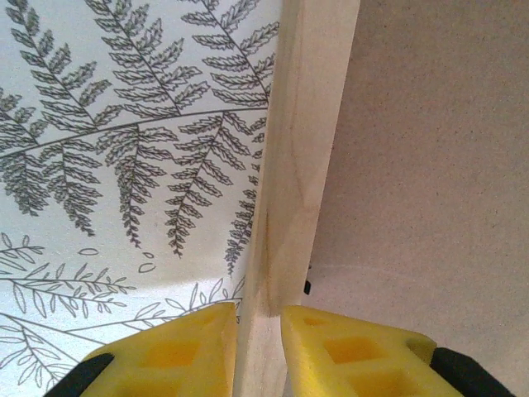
**The moulding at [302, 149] relative to the end effector axis, up/down, as seen from the wrist camera? Give it in cm.**
Up: 4.4 cm

**Along the tool's pointing axis, how far past the tip is the moulding? Give it in cm.**
About 2.1 cm

**How much do the fingers need to go left or right to get in line with the moulding? Give it in cm.**
Right: 0.8 cm

